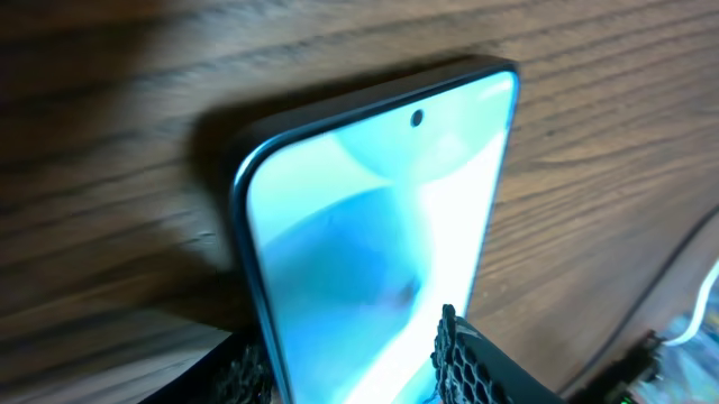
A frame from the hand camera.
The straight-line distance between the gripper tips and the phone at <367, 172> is 45 millimetres.
